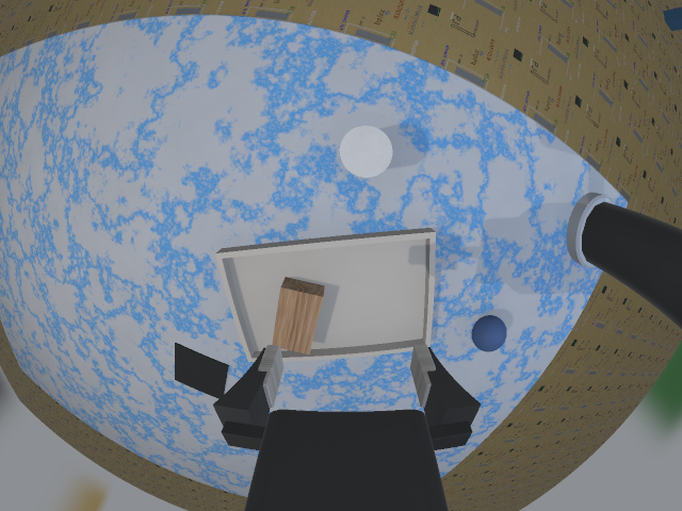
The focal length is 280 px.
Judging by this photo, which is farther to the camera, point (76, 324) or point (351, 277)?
point (76, 324)

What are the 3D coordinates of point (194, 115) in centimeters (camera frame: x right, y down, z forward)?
(-13.3, -12.7, 20.2)

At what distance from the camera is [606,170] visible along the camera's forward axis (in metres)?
0.816

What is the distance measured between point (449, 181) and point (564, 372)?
72.21 inches

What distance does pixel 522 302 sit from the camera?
268mm

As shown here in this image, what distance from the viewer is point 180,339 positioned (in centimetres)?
28.4

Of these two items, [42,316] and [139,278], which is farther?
[42,316]

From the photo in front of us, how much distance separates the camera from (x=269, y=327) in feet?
0.890

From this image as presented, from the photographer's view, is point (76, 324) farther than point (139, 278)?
Yes

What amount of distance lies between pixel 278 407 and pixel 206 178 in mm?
291

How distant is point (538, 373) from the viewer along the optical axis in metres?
0.312

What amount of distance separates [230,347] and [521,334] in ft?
1.158

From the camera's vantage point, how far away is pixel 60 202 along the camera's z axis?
22.2 centimetres

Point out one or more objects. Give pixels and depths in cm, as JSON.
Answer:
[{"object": "tray", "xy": [357, 291], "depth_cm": 25.7}, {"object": "cylinder", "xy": [366, 151], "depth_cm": 16.6}, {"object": "ball", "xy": [489, 333], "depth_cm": 24.1}, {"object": "tile", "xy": [199, 372], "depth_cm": 29.9}, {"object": "block", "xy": [297, 314], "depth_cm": 24.0}]

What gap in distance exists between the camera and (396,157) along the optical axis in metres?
0.219

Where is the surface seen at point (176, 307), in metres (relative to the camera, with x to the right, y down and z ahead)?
(-0.186, 0.058, 0.269)

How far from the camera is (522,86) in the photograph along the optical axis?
0.732m

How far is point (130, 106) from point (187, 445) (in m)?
0.549
